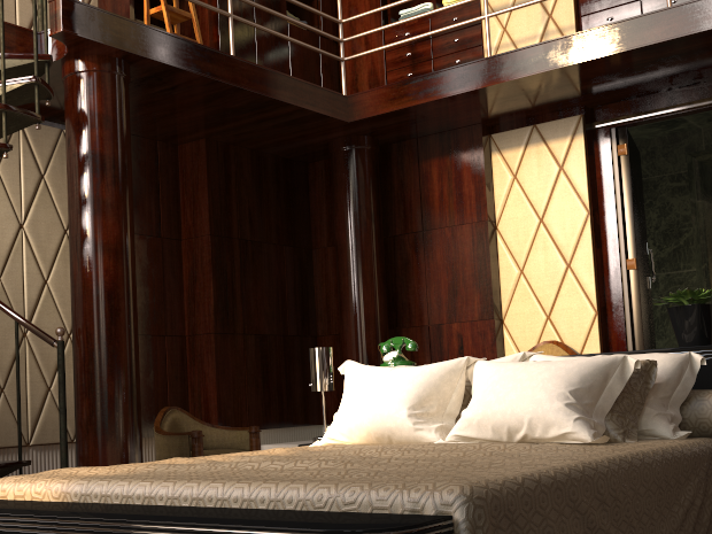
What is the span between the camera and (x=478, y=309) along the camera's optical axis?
20.8 ft

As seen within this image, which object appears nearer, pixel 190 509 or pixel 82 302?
pixel 190 509

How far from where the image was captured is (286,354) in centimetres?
672

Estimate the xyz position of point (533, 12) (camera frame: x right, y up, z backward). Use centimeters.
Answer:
(107, 155, -640)

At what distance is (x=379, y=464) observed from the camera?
236 cm

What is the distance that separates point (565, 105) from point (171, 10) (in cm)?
236

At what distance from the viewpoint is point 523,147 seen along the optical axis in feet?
20.9

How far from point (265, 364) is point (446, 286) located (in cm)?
125

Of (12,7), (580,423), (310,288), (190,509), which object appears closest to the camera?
(190,509)

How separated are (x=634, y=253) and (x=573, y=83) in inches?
42.7

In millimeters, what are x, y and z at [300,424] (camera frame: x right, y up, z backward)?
(-372, -1052, -6761)

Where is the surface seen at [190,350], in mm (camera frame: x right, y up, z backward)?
(-1032, -521, -6265)

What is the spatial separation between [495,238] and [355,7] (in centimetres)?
202

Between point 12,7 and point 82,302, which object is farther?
point 12,7

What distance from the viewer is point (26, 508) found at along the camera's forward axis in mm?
2276

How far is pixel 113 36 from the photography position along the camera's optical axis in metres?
4.67

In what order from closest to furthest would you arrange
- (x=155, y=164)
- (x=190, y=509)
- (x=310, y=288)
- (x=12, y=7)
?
(x=190, y=509) → (x=12, y=7) → (x=155, y=164) → (x=310, y=288)

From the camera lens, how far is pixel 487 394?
3096mm

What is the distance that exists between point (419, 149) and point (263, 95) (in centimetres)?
146

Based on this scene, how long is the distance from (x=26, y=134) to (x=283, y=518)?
163 inches

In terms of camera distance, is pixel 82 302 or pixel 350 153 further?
pixel 350 153

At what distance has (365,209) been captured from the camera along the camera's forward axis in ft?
21.3

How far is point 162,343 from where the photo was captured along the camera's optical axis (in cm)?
612
